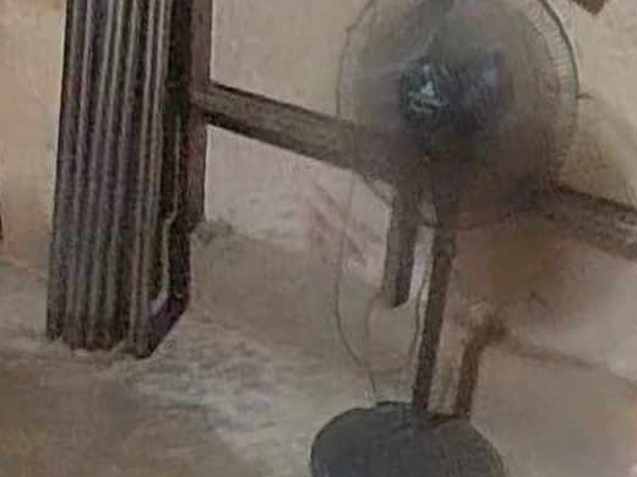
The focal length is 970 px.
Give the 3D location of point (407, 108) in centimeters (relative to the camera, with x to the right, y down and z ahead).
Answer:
(15.6, -22.9, 169.4)

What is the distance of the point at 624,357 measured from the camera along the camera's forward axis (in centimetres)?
199.3

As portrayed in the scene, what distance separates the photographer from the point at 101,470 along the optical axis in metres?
2.009

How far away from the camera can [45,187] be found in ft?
8.074

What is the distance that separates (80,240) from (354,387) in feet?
2.700

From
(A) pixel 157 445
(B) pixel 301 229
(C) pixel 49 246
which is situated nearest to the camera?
(A) pixel 157 445

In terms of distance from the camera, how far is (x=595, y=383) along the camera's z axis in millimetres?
2049

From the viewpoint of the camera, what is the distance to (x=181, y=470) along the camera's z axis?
6.650 ft

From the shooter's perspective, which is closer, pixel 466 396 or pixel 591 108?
pixel 591 108

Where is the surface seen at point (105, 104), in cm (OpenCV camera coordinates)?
(-48.0, -30.3, 220.6)

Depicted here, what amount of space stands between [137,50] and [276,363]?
793 mm

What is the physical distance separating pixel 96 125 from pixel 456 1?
3.359ft

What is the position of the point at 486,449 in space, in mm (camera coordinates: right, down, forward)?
(372, 467, 2130)

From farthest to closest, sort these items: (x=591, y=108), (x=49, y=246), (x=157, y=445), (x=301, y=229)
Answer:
(x=49, y=246)
(x=301, y=229)
(x=157, y=445)
(x=591, y=108)

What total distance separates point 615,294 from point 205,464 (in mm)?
920

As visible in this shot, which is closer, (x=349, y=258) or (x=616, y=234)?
(x=616, y=234)

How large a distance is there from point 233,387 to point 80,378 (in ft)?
1.126

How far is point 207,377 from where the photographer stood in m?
2.200

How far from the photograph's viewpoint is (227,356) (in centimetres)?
226.2

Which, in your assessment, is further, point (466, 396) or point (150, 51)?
point (466, 396)

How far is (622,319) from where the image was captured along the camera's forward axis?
1.959 metres

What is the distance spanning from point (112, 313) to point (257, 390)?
0.564m

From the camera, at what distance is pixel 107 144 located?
2.288 m
